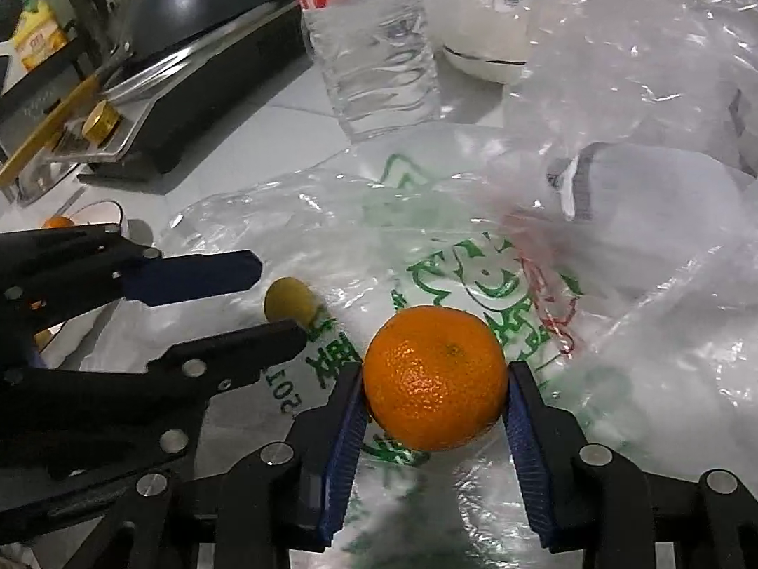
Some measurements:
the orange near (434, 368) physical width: 4 centimetres
